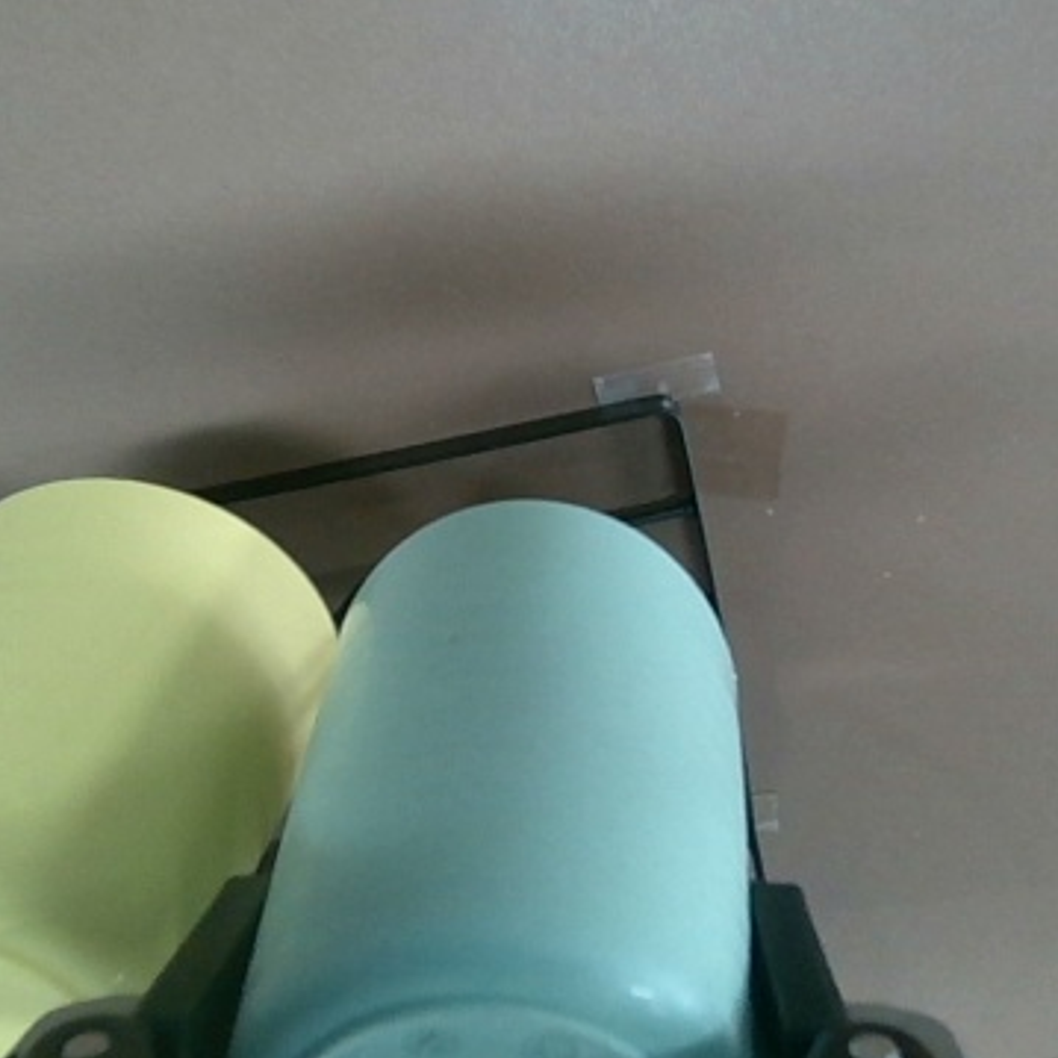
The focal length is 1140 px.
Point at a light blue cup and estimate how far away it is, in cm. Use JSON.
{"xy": [493, 1024], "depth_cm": 11.1}
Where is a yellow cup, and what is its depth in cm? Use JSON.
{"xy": [69, 752], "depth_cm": 16.0}
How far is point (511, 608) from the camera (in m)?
0.16
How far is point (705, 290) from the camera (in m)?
0.28
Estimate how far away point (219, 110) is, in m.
0.26
